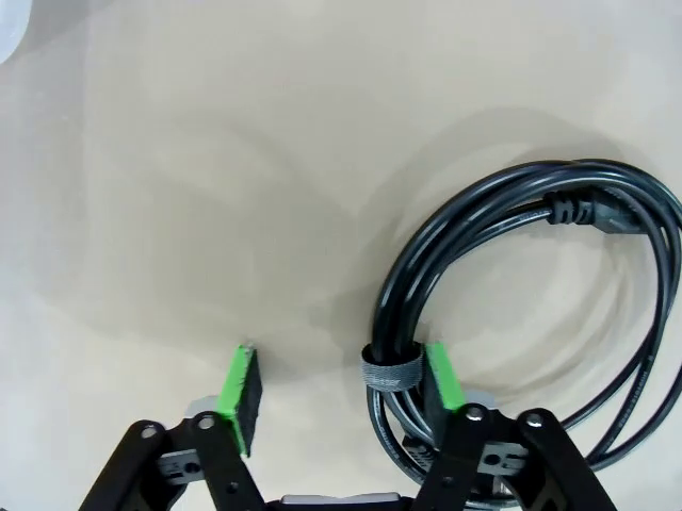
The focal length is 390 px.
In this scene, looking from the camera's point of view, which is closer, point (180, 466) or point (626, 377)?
point (180, 466)

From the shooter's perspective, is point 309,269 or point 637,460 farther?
point 637,460

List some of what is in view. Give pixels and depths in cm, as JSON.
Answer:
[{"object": "grey fabric strap", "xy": [389, 373], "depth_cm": 13.1}]

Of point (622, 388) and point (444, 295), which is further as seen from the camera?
point (622, 388)

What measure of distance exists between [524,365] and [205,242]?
0.144m

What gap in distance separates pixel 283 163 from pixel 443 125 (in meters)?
0.054

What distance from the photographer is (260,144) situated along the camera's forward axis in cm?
11.9

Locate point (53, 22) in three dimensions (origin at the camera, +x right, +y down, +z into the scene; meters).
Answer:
(-0.107, -0.090, 0.095)

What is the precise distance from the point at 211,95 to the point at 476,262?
109 millimetres

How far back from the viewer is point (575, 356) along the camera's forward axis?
0.516 ft

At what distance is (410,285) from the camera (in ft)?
0.407

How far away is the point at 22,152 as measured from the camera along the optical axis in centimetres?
11.2

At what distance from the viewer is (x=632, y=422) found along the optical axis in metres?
0.184

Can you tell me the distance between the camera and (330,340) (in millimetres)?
147

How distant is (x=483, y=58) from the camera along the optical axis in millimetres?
110

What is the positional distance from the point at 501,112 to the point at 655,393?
0.680 ft

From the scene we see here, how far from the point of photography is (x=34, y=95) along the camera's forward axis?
0.343 ft

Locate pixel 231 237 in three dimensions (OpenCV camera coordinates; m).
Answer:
(-0.038, -0.008, 0.130)
